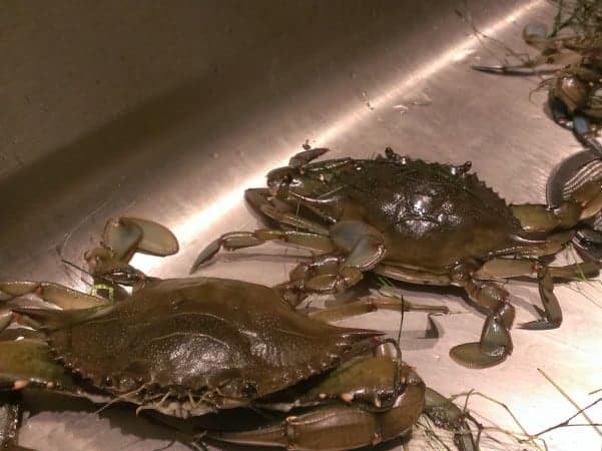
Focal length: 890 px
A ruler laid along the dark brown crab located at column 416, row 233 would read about 0.162 meters.
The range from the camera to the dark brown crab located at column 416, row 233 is 0.406 meters.
